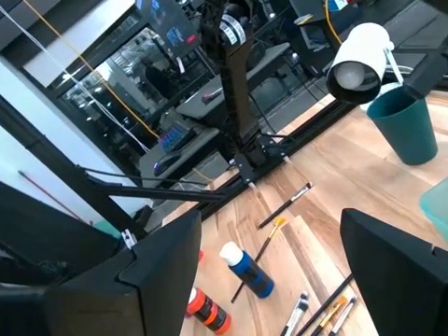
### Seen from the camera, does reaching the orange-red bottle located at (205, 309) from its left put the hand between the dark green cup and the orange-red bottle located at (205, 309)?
no

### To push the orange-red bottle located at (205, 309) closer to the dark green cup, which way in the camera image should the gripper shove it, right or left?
right

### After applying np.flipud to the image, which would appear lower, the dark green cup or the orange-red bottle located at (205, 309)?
the dark green cup

